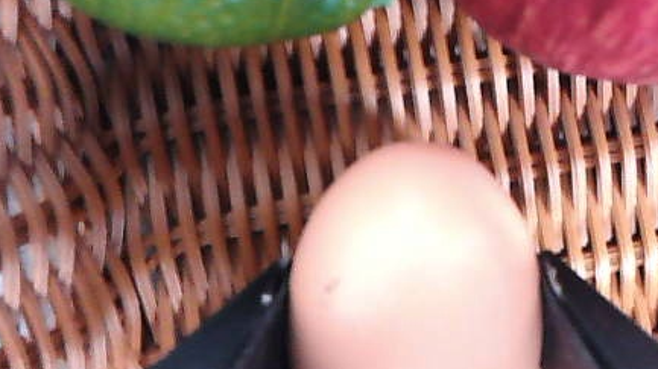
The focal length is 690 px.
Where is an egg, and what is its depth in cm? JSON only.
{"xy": [417, 331], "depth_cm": 9.8}
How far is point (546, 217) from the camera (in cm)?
14.3
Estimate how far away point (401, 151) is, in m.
0.114
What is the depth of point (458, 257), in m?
0.102
